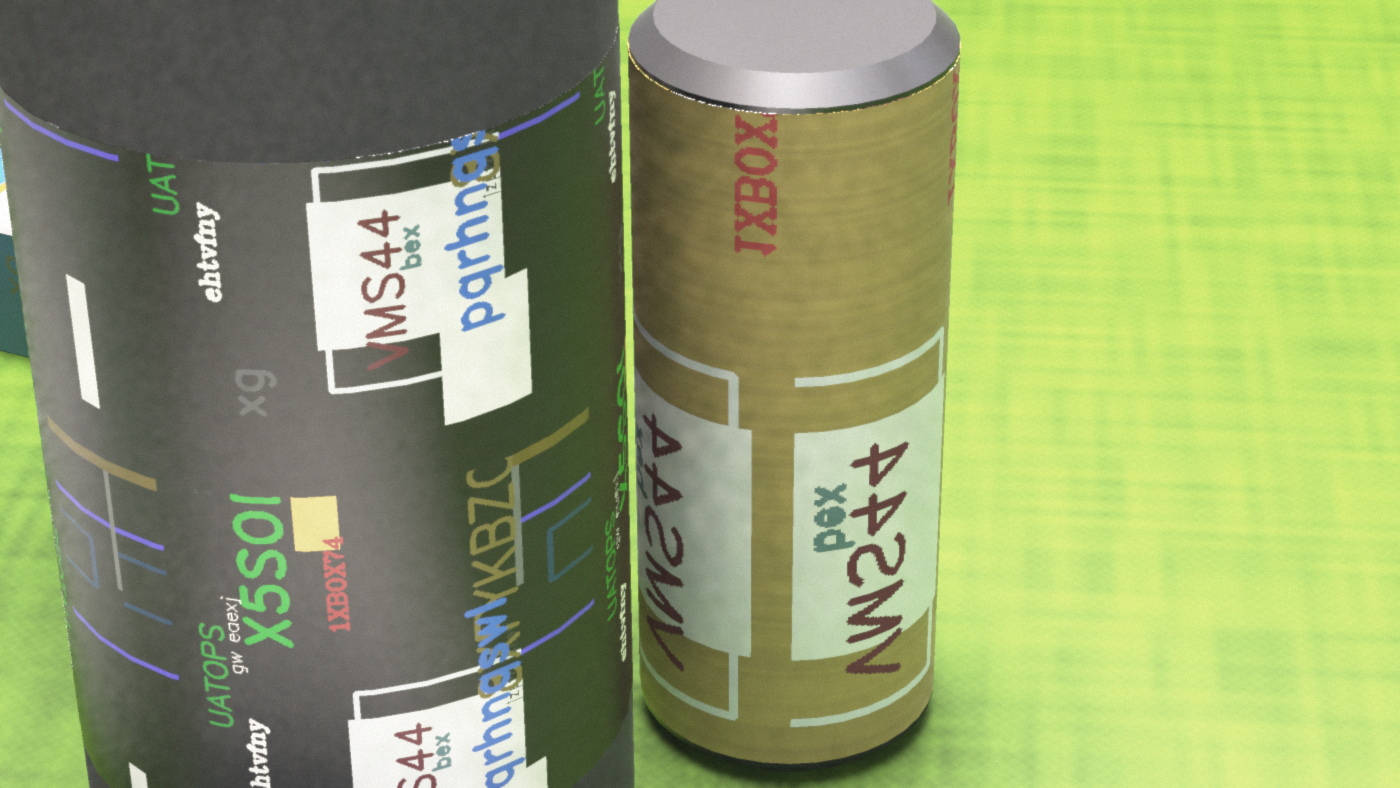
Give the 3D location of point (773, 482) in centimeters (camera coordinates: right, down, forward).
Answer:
(1.2, 1.4, 49.1)

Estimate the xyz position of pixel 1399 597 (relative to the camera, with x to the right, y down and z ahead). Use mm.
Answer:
(133, 39, 571)

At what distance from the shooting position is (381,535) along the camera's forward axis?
416mm

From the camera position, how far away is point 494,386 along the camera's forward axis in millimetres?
413

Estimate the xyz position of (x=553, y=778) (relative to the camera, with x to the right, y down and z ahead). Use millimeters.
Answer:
(-22, 58, 454)

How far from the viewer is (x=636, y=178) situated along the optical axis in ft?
1.585

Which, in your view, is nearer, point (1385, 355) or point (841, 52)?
point (841, 52)

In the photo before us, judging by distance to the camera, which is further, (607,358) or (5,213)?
(5,213)

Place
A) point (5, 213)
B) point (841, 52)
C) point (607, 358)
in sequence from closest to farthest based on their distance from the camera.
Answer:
1. point (607, 358)
2. point (841, 52)
3. point (5, 213)

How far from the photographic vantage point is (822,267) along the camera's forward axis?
1.544 ft

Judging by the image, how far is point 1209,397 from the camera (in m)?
0.635

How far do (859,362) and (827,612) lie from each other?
0.157 ft

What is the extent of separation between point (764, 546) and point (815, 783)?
0.051 m

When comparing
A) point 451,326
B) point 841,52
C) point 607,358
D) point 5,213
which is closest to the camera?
point 451,326

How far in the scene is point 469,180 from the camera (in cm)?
39.5

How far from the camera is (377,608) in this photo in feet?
1.384

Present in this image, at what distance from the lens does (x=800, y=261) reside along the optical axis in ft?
1.541

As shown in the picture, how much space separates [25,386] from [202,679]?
0.227 m

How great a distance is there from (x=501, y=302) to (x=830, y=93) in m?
0.076

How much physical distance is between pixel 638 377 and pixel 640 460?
0.016m

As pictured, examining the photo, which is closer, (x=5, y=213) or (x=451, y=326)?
(x=451, y=326)

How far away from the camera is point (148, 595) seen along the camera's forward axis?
0.428 meters

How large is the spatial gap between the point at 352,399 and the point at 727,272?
0.290 ft
